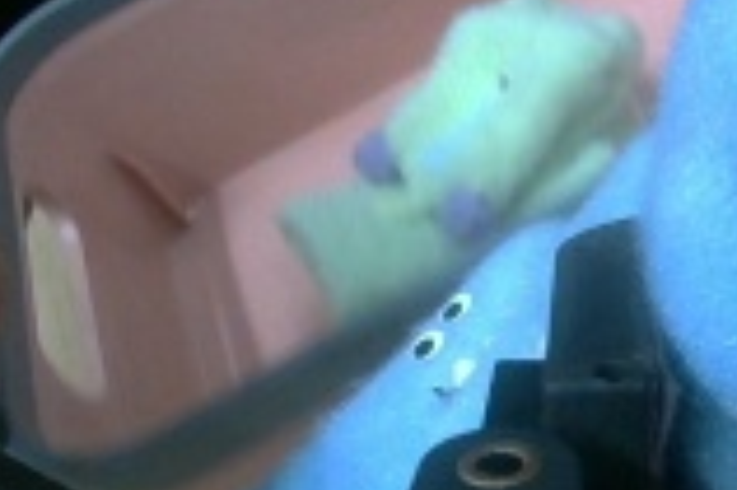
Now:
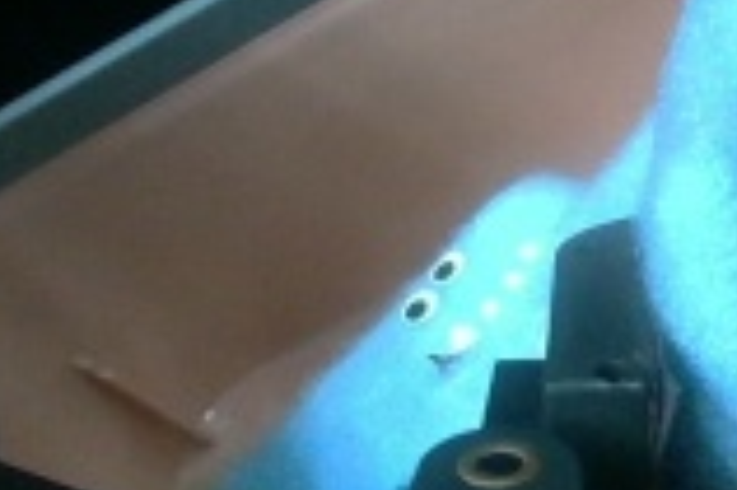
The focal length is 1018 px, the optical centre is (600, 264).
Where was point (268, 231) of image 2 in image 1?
[232, 80]
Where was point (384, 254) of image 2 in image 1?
[304, 105]
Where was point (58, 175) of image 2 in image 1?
[111, 29]
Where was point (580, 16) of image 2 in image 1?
out of view
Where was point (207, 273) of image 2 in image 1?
[193, 108]
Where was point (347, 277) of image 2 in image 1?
[281, 120]
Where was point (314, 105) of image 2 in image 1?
out of view
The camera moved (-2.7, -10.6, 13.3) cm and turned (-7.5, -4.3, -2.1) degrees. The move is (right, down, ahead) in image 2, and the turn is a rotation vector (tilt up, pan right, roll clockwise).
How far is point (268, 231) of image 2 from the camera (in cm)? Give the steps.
Same point in image 1: (232, 80)
Lens distortion: small
Corrected for the turn = (232, 80) rotated by (7.5, 4.3, 2.1) degrees = (315, -68)
Parallax in y = -68 - 231 = -299 px
Pixels from centre = -68 - 264 = -332 px
Depth = (focal length * move down - pixels from centre * move ahead) / parallax = (1018 * (-10.6) - (-332) * 13.3) / (-299) = (-10790.8 - (-4415.6)) / (-299) = -6375.2 / (-299) = 21.3 cm
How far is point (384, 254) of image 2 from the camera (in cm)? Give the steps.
Same point in image 1: (304, 105)
Lens distortion: small
Corrected for the turn = (304, 105) rotated by (7.5, 4.3, 2.1) degrees = (386, -40)
Parallax in y = -40 - 254 = -294 px
Pixels from centre = -40 - 264 = -304 px
Depth = (focal length * move down - pixels from centre * move ahead) / parallax = (1018 * (-10.6) - (-304) * 13.3) / (-294) = (-10790.8 - (-4043.2)) / (-294) = -6747.6 / (-294) = 23.0 cm
